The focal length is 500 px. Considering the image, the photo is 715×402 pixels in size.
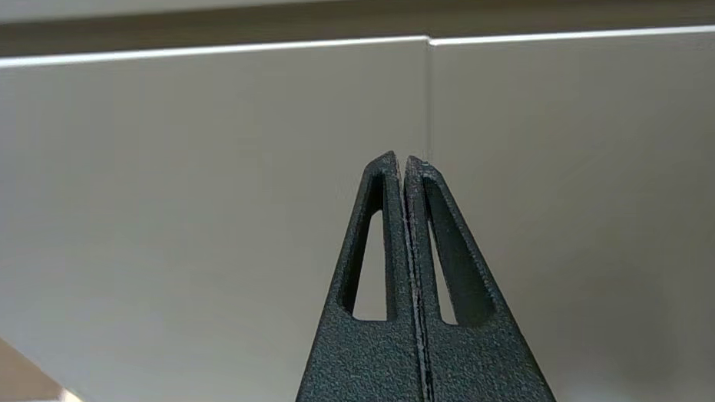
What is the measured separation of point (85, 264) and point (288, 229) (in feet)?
0.648

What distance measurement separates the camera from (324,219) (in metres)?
0.375

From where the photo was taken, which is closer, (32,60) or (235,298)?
(32,60)

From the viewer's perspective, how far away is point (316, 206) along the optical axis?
0.366 m

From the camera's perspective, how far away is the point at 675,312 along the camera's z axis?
1.430 ft

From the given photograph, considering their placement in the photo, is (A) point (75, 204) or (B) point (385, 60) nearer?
(B) point (385, 60)

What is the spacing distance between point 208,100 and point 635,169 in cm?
27.3

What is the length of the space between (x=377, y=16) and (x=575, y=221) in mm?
208

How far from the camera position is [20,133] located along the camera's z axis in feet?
1.091

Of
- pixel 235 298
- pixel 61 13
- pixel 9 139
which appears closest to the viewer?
pixel 61 13

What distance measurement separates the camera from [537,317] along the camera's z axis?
45.3 cm

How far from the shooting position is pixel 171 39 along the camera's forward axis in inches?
10.95

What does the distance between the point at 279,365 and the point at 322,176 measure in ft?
1.028

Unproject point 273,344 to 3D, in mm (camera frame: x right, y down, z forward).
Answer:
(-89, 153, 535)

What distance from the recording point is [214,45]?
0.279m

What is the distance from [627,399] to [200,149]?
543 mm

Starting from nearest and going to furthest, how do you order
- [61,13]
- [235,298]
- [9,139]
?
[61,13] → [9,139] → [235,298]

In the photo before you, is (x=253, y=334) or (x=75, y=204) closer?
(x=75, y=204)

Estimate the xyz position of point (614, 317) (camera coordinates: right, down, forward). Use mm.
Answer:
(230, 104, 446)

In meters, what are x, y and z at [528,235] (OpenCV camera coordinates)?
(0.128, 0.025, 0.371)

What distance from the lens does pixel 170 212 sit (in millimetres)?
384

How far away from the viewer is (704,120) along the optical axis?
28.7 centimetres

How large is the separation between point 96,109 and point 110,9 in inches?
2.86
